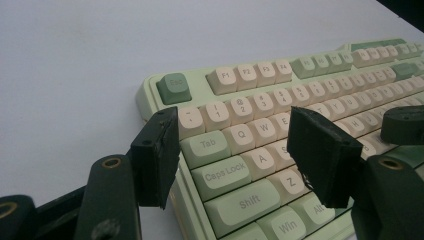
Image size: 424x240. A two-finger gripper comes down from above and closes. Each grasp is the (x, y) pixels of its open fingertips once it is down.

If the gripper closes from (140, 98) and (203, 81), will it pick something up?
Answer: Yes

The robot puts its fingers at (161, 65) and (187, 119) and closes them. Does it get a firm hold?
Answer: No

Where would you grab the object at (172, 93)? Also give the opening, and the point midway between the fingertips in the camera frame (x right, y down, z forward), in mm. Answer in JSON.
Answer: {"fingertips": [[145, 96], [200, 84]], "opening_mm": 39, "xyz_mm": [-25, -20, 146]}

